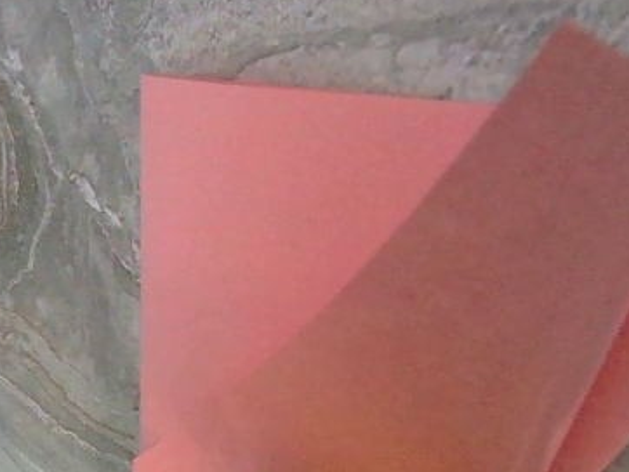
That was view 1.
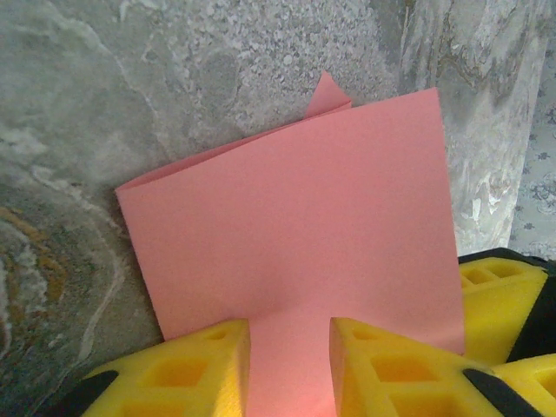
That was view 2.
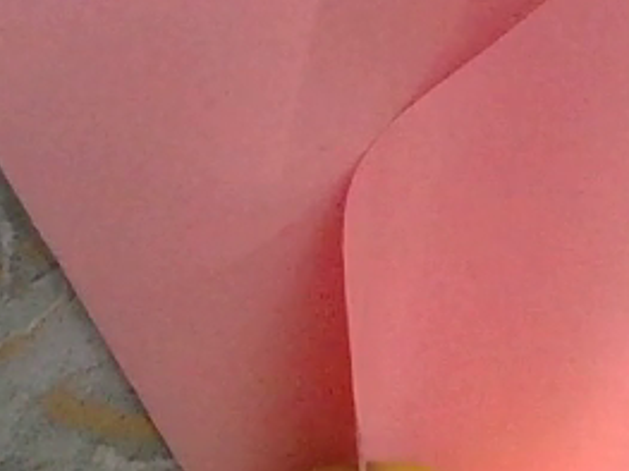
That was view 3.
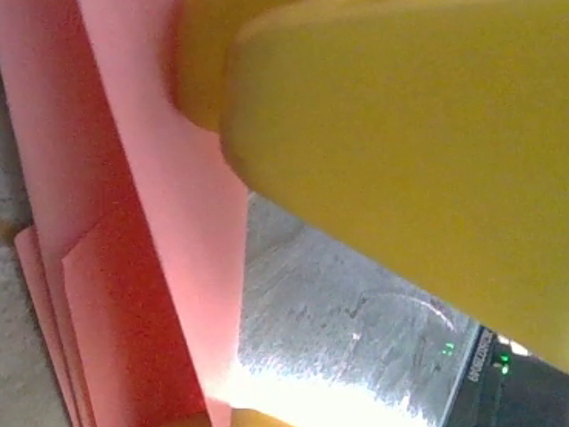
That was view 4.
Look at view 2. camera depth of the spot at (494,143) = 29.6 centimeters
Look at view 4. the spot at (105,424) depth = 7.5 centimeters
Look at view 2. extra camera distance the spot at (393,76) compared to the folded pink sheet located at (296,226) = 4.0 centimeters
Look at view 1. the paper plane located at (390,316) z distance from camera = 7.7 centimeters
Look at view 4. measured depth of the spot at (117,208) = 6.7 centimeters
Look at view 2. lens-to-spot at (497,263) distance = 13.8 centimeters
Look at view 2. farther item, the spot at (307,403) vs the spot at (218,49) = the spot at (307,403)
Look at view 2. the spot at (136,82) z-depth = 6.3 centimeters
